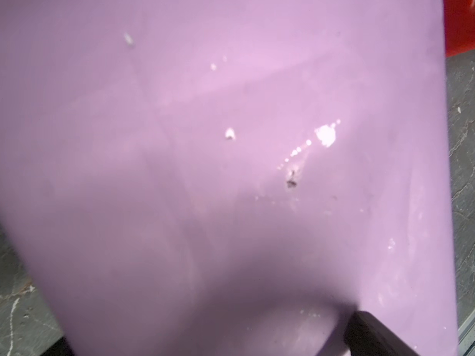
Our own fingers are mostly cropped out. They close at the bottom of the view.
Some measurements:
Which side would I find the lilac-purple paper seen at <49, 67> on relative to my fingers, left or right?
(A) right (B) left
B
